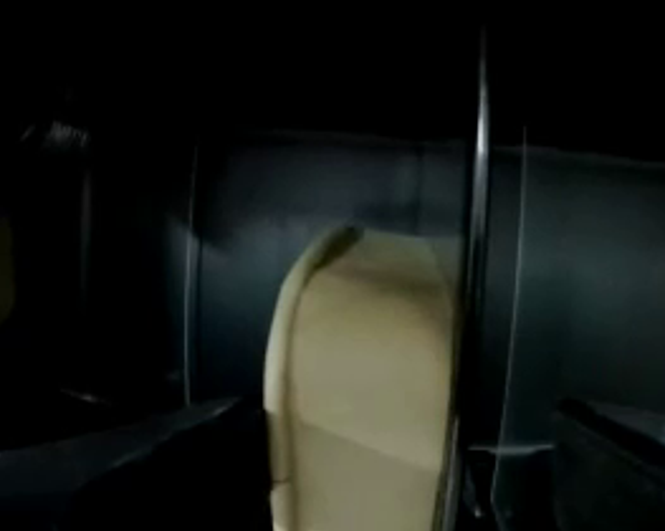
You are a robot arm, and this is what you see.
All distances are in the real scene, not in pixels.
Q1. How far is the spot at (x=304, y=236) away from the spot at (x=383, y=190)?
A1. 7.6 centimetres.

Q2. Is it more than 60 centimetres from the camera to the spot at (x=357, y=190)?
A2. No.

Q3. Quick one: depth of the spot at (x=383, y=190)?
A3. 30.6 centimetres.

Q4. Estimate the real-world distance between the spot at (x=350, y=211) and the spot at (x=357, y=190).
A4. 1.8 centimetres.

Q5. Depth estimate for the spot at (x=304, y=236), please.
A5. 32.1 centimetres.

